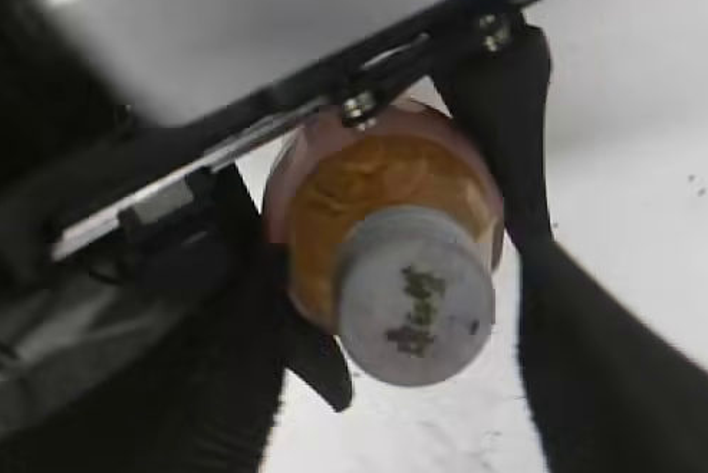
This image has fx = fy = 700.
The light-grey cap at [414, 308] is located 0.3 cm from the end effector's fingertips.
